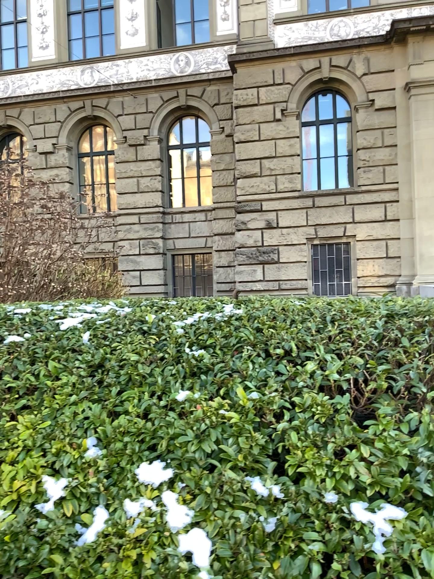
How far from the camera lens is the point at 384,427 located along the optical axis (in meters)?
1.91

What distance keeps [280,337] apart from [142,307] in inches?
42.9

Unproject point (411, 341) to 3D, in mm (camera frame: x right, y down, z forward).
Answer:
(989, 295, 2426)

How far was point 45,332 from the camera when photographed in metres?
2.82

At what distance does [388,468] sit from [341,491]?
20 cm

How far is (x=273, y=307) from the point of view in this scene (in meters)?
3.17

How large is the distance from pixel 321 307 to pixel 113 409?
151cm

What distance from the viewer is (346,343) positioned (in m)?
2.46

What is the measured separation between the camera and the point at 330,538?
1.57 metres

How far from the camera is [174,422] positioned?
6.79 ft

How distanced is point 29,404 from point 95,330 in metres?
0.65

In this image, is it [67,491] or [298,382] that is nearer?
[67,491]

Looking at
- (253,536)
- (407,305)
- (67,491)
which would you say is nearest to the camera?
(253,536)

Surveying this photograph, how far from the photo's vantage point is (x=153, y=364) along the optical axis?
8.15ft

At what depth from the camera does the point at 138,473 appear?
1.88 meters

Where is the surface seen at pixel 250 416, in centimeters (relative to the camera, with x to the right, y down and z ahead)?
(15, 57, 206)

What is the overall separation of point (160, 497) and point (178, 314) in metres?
1.39

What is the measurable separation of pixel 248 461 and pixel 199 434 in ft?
0.80

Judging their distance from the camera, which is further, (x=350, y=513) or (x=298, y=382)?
(x=298, y=382)

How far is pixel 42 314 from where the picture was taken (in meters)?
3.14

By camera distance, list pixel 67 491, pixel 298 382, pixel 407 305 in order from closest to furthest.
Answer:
1. pixel 67 491
2. pixel 298 382
3. pixel 407 305

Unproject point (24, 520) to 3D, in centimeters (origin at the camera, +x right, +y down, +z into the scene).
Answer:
(-70, 87, 176)
